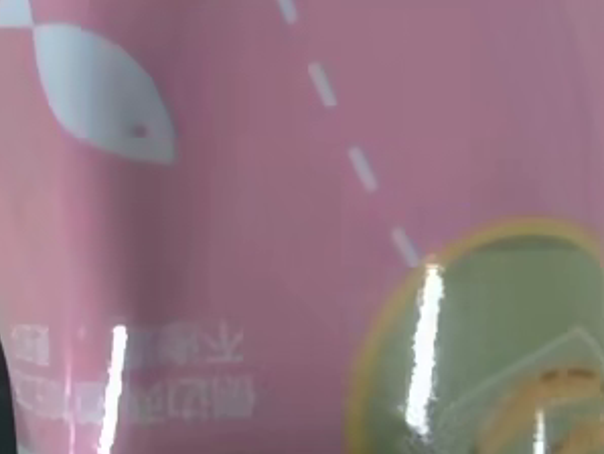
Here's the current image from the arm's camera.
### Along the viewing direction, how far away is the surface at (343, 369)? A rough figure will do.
6 centimeters, roughly.

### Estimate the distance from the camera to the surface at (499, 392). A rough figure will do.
That's 6 centimeters.

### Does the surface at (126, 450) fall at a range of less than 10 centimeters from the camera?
Yes

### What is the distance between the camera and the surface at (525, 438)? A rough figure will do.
I'd estimate 6 centimeters.

